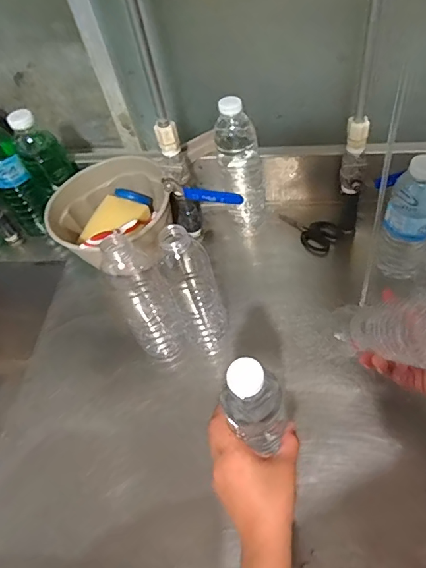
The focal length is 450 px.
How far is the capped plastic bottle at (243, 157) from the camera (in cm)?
67.5
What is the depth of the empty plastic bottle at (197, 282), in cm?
55.8
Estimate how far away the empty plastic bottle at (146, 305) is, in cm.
56.5
